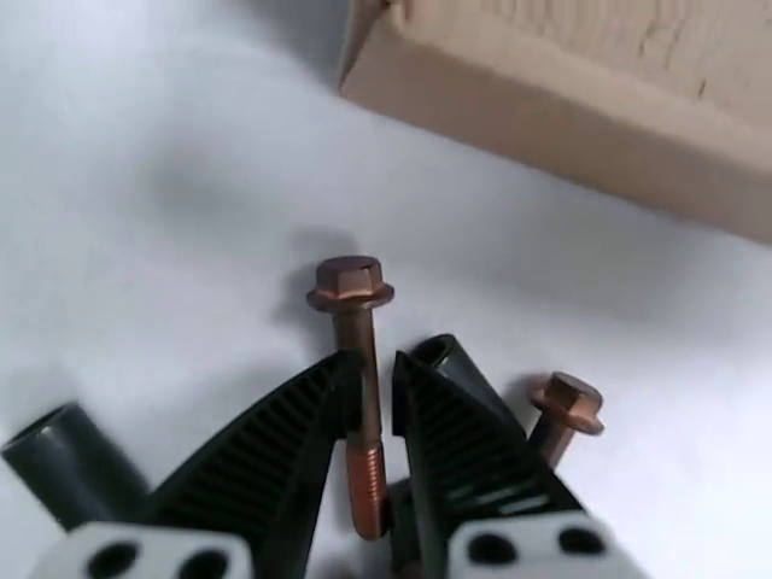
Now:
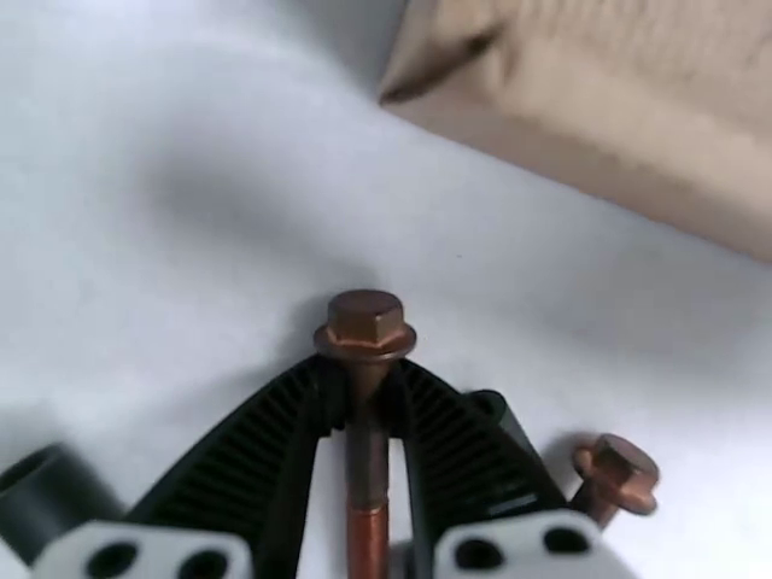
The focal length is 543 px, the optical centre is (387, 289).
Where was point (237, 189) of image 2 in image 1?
[219, 170]
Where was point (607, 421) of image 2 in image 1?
[558, 363]
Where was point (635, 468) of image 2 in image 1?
[580, 392]
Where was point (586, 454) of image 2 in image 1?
[540, 391]
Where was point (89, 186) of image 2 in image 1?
[92, 173]
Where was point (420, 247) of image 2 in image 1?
[381, 214]
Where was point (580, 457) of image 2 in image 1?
[535, 393]
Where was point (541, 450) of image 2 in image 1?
[501, 391]
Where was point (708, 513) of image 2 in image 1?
[659, 445]
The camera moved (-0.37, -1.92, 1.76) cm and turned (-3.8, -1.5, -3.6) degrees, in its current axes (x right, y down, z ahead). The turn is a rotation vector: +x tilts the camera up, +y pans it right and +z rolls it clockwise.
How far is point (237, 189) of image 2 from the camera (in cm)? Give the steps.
Match in image 1: (219, 170)
Lens distortion: small
Without the rotation = (219, 170) rotated by (3.8, 1.5, 3.6) degrees = (241, 123)
Disparity in y = 123 - 189 = -66 px
Pixels from centre = 123 - 289 = -166 px
Depth = (focal length · move down - pixels from centre · move ahead) / disparity = (543 · (-1.92) - (-166) · 1.76) / (-66) = (-1042.56 - (-292.16)) / (-66) = -750.4 / (-66) = 11.4 cm
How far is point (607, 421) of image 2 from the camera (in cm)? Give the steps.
Match in image 1: (558, 363)
Lens distortion: small
Without the rotation = (558, 363) rotated by (3.8, 1.5, 3.6) degrees = (569, 338)
Disparity in y = 338 - 421 = -83 px
Pixels from centre = 338 - 289 = 49 px
Depth = (focal length · move down - pixels from centre · move ahead) / disparity = (543 · (-1.92) - 49 · 1.76) / (-83) = (-1042.56 - 86.24) / (-83) = -1128.8 / (-83) = 13.6 cm
